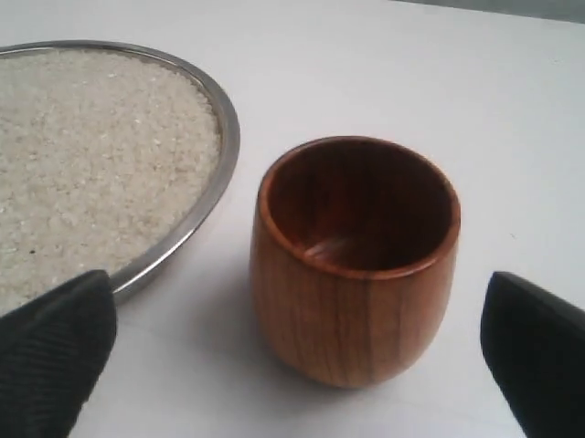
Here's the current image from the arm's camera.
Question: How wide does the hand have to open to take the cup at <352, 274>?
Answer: 6.5 centimeters.

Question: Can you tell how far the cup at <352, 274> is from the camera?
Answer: 12.6 centimeters.

